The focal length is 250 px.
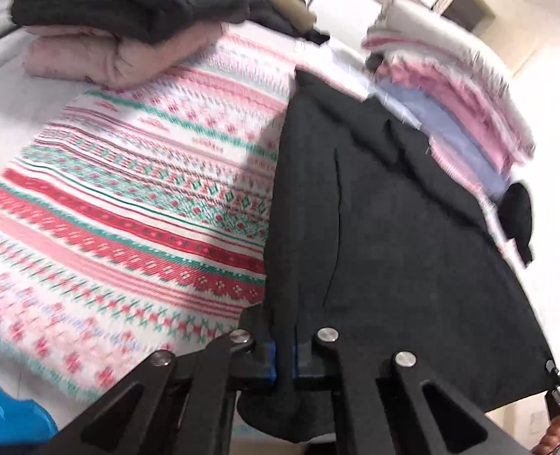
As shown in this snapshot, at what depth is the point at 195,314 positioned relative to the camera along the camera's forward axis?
168 mm

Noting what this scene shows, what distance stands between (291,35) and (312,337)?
93.1cm

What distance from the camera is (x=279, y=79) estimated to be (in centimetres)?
44.7

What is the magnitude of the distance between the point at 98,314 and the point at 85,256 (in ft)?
0.148

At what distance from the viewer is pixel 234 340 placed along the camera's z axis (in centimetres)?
8.0

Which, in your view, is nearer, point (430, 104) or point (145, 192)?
point (145, 192)

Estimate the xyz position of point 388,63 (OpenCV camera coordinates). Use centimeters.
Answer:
(36.4, -55.4, 66.7)

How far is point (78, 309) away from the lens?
0.126 metres

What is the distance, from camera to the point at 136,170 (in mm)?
207

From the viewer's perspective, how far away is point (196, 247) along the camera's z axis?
198mm

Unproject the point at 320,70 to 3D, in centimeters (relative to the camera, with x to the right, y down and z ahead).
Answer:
(11.1, -43.2, 59.3)

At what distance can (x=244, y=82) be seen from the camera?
37.9cm

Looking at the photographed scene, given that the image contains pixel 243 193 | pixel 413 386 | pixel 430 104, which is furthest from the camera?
pixel 430 104

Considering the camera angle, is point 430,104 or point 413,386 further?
point 430,104

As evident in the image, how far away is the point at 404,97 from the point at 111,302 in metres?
0.936

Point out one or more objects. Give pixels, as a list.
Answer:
- large black coat (395,244)

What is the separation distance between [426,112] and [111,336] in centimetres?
99.2

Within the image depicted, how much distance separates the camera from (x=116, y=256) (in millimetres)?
161
